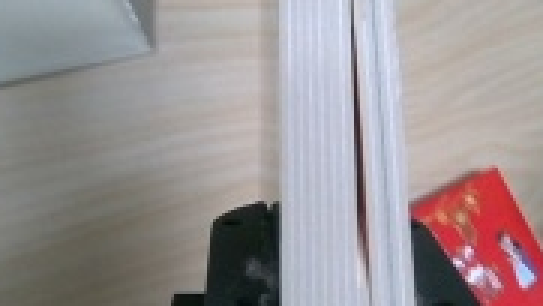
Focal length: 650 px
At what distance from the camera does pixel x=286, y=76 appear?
88 millimeters
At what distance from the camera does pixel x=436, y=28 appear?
377 millimeters
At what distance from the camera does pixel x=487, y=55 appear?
394 millimeters
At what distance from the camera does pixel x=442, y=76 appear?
361 millimeters
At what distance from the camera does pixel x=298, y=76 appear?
88 millimeters
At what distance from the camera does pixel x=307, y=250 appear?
80 millimeters
